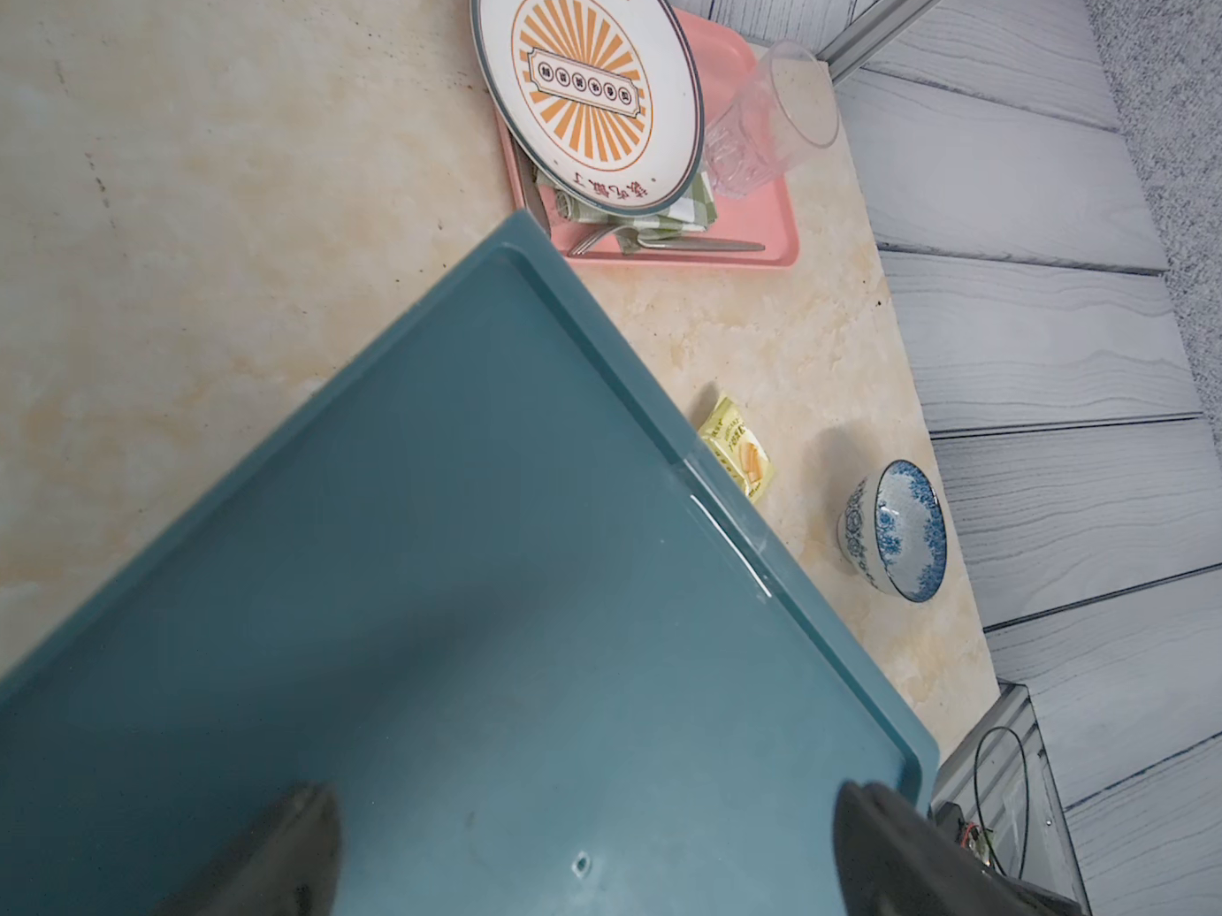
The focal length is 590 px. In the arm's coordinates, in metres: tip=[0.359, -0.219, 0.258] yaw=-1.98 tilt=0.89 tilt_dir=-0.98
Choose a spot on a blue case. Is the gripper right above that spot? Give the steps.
Blue case: pixel (481, 611)
Spot straight below the gripper: (505, 769)
Offset right in the picture ≈ -0.007 m
Offset up in the picture ≈ 0.028 m
Picture right, in the arm's axes = (cos(yaw), sin(yaw)) = (cos(-1.98), sin(-1.98)) = (-0.398, -0.917)
Picture up, in the arm's axes = (-sin(yaw), cos(yaw)) = (0.917, -0.398)
Move = offset right × picture right + offset up × picture up = -0.007 × (-0.398, -0.917) + 0.028 × (0.917, -0.398) = (0.028, -0.005) m
Target = tip + move = (0.359, -0.219) + (0.028, -0.005) = (0.387, -0.224) m
Distance to move = √(0.028² + (-0.005)²) = 0.028 m
Lined up (within 0.02 m)? 0.028 ≥ 0.02, so no
